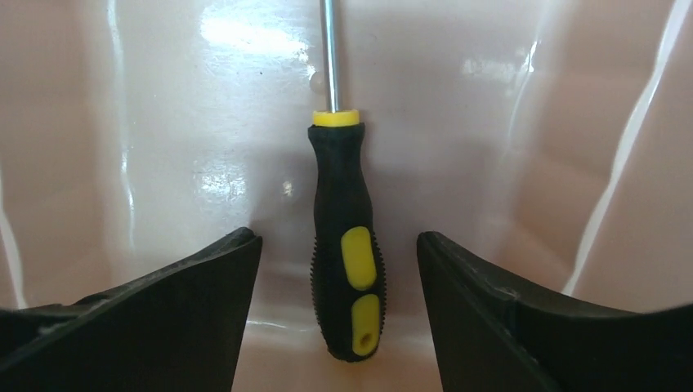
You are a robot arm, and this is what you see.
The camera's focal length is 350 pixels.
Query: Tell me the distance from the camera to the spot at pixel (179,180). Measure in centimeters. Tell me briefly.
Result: Looks like 13.2cm.
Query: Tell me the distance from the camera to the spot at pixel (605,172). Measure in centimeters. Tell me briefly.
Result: Looks like 11.5cm.
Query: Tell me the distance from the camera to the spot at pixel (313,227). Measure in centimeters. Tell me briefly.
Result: Looks like 14.2cm.
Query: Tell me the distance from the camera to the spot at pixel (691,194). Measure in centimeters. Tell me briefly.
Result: Looks like 9.3cm.
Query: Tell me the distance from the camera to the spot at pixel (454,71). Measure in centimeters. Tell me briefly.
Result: Looks like 12.3cm.
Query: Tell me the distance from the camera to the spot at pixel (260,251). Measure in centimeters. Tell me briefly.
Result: Looks like 14.5cm.
